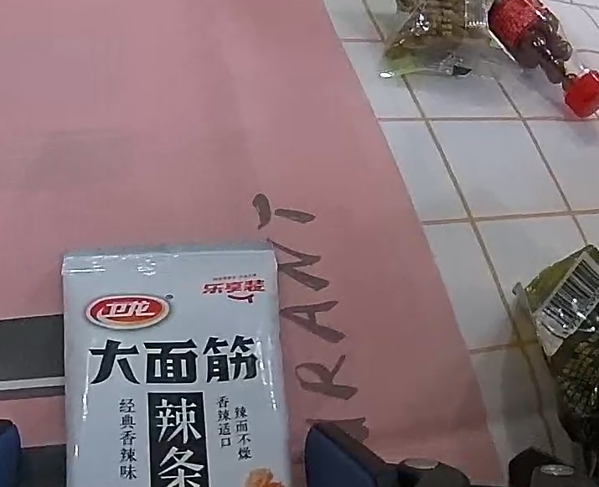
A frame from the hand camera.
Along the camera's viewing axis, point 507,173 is 23.6 centimeters out.
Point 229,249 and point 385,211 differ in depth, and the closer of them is point 229,249.
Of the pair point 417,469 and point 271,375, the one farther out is point 271,375.
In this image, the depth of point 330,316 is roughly 18.5 centimeters.
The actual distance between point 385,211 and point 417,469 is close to 11.9 centimeters.
